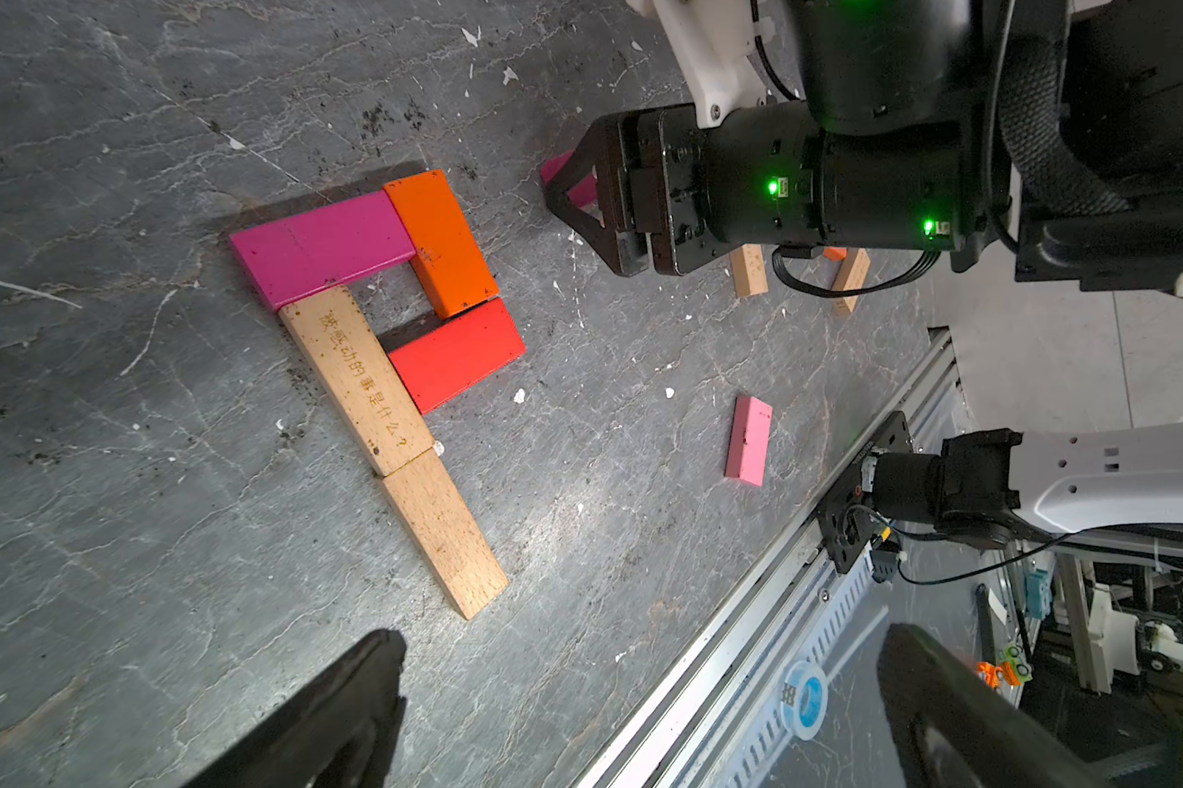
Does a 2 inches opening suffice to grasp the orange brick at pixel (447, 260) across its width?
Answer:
Yep
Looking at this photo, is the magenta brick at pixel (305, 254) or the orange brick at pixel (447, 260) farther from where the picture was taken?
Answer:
The orange brick
